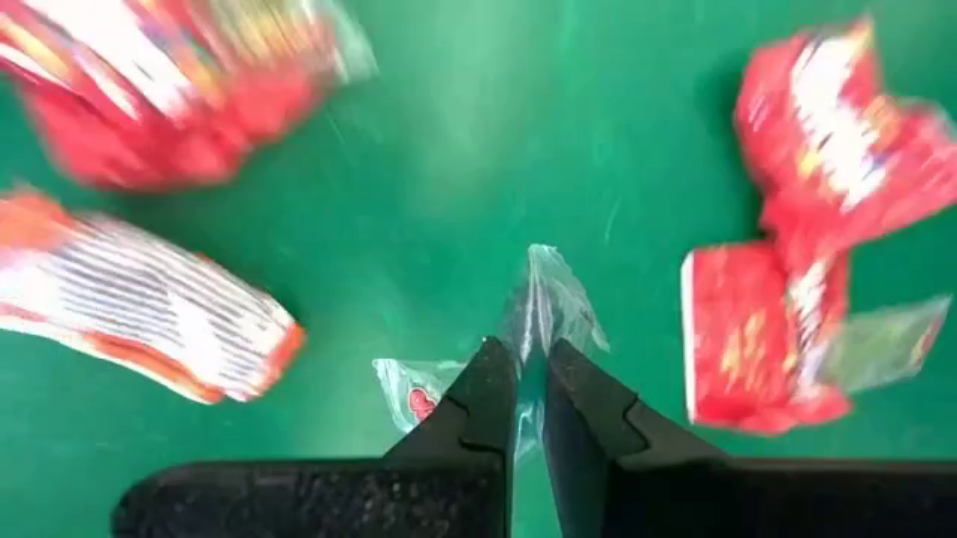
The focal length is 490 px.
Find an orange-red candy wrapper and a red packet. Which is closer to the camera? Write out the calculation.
Orange-red candy wrapper: pixel (848, 150), depth ≈ 16.4 cm
Red packet: pixel (749, 395), depth ≈ 19.0 cm
Depths: 16.4 < 19.0
Closer to the camera: orange-red candy wrapper
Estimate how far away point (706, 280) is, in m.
0.176
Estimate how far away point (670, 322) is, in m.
0.180
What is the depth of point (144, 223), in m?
0.130
